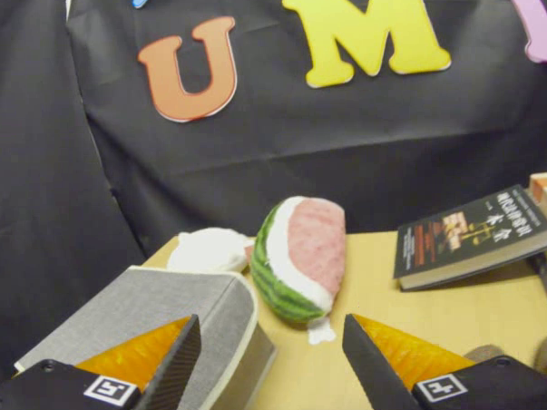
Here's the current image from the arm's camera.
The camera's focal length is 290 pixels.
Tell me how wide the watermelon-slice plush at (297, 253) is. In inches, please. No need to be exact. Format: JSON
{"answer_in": 6}
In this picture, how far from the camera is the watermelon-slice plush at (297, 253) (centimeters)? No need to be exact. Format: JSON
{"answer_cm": 42}
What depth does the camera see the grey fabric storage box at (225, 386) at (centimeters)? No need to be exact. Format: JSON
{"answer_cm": 24}
